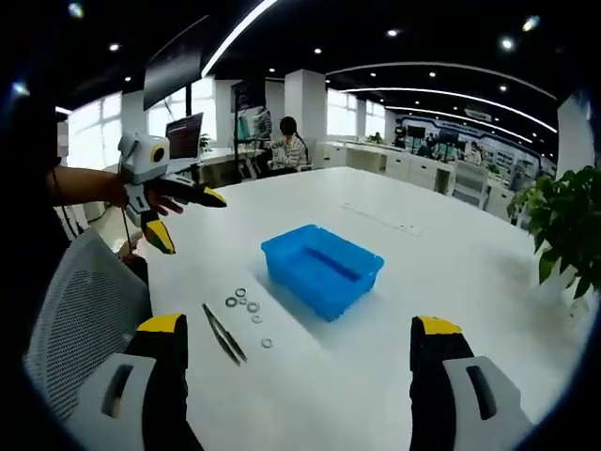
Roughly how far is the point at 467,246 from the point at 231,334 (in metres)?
0.580

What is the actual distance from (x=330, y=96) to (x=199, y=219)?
17.855 feet

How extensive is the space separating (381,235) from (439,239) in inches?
6.86

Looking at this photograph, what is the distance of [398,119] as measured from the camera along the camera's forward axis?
522.2 centimetres

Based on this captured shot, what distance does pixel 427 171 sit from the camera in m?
2.084

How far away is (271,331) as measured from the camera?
233mm

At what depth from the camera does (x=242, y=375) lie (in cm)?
17.3

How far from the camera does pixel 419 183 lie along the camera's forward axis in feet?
7.268

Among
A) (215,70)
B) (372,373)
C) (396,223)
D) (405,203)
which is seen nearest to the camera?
(372,373)

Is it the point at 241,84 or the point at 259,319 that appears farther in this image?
the point at 241,84

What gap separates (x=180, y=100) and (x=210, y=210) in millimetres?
4135

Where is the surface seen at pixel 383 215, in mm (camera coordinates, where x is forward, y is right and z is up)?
(568, 248, 44)

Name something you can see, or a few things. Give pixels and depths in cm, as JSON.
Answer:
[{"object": "washers", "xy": [252, 306], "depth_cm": 26.9}]

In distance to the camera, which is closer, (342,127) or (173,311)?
(173,311)

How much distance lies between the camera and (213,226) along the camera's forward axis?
492 millimetres

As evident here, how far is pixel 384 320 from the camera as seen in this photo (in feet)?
0.798

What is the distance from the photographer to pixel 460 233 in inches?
18.46

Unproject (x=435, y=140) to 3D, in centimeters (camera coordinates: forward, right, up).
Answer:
(365.0, 322.0, 216.7)
